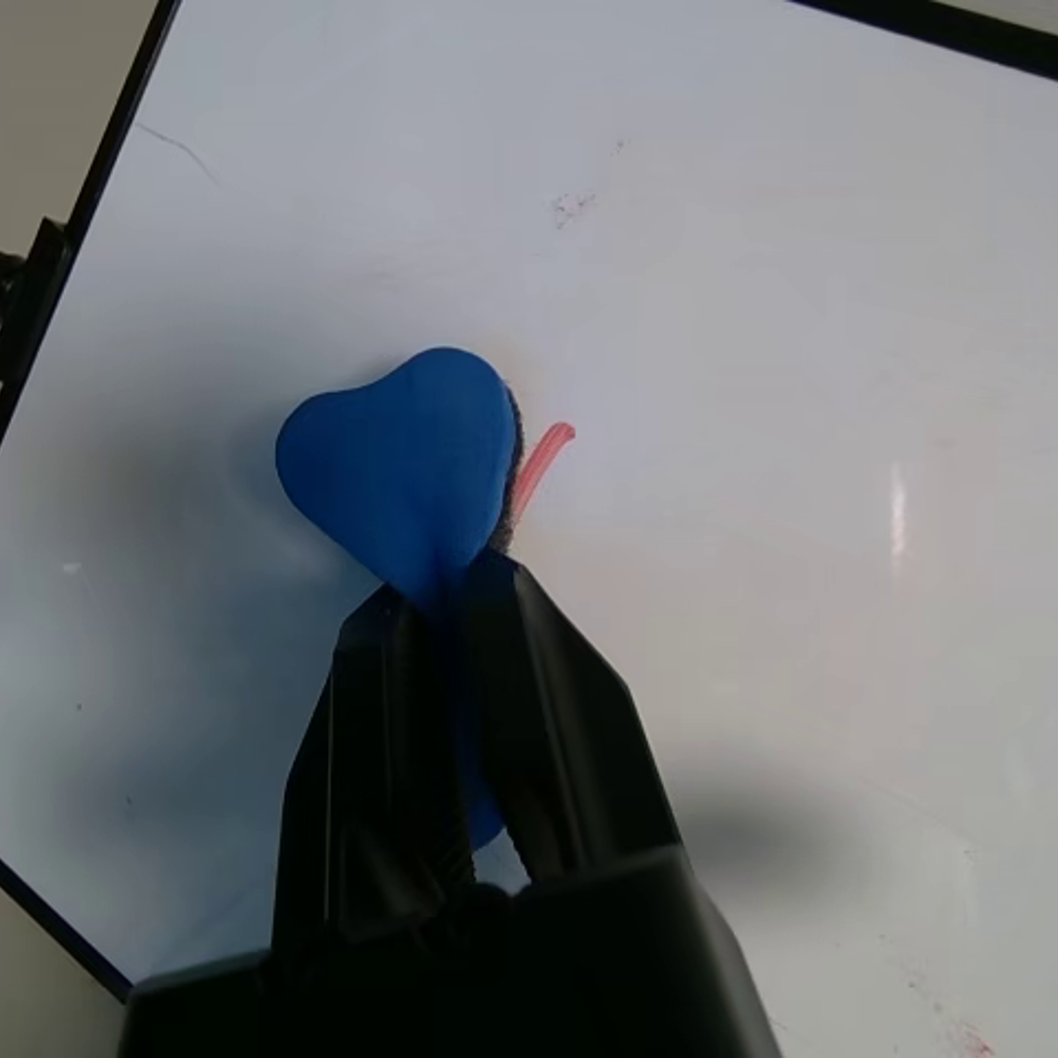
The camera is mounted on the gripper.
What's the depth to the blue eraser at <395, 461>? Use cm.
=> 12.7 cm
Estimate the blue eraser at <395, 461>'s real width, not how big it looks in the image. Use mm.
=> 32 mm
